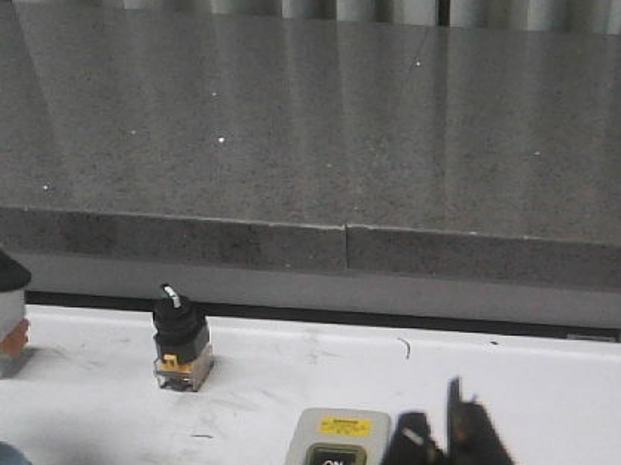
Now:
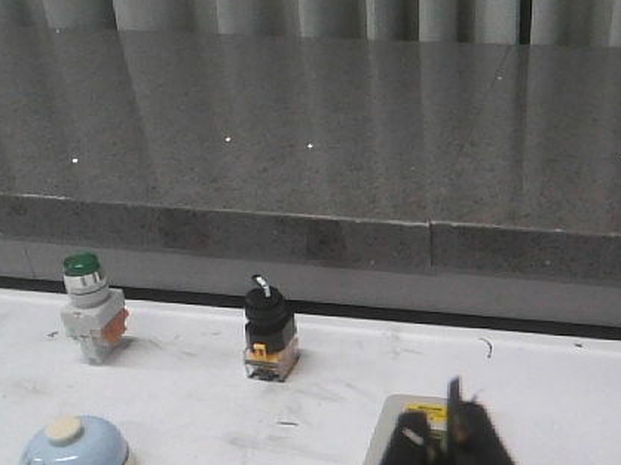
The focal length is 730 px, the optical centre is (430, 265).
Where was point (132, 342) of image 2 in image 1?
[35, 352]
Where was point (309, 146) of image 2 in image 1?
[221, 140]
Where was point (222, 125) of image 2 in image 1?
[127, 115]
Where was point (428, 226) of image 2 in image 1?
[344, 230]
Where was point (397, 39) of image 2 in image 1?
[313, 17]
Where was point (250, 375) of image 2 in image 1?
[162, 385]
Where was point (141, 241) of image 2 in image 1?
[42, 245]
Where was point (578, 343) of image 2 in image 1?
[494, 341]
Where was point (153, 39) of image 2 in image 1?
[52, 13]
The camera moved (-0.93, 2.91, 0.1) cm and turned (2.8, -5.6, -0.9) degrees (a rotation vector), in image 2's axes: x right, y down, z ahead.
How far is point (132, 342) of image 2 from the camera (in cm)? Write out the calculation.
Match in image 1: (35, 352)
Lens distortion: small
Corrected for the turn = (35, 352) rotated by (-2.8, 5.6, 0.9) degrees = (119, 378)
Shift in y = 378 - 342 = 36 px
Pixels from centre = 378 - 265 = 113 px
Depth = (focal length × move down - pixels from centre × move ahead) / shift = (730 × 2.91 - 113 × 0.1) / 36 = (2124.3 - 11.3) / 36 = 2113 / 36 = 58.7 cm
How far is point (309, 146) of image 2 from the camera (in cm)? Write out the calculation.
Match in image 1: (221, 140)
Lens distortion: small
Corrected for the turn = (221, 140) rotated by (-2.8, 5.6, 0.9) degrees = (299, 176)
Shift in y = 176 - 146 = 30 px
Pixels from centre = 176 - 265 = -89 px
Depth = (focal length × move down - pixels from centre × move ahead) / shift = (730 × 2.91 - (-89) × 0.1) / 30 = (2124.3 - (-8.9)) / 30 = 2133.2 / 30 = 71.1 cm
